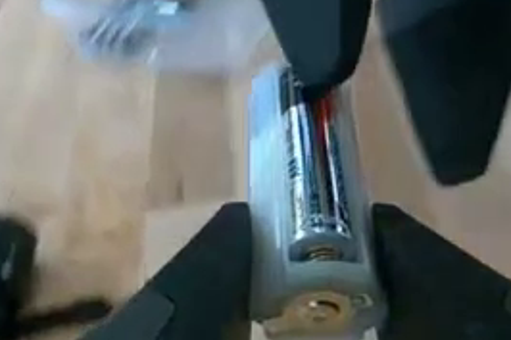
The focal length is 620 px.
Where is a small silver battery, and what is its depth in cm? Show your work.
Location: (306, 204)
Opposite edges: (250, 206), (369, 204)
Size in pixels = sqrt((369 - 250)**2 + (206 - 204)**2) = 119 px
Real size ~ 1.9 cm
Depth = focal length * real size / size in pixels = 620 * 1.9 / 119 = 9.9 cm
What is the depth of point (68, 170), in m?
0.33
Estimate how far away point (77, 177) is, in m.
0.33
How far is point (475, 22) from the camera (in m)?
0.15
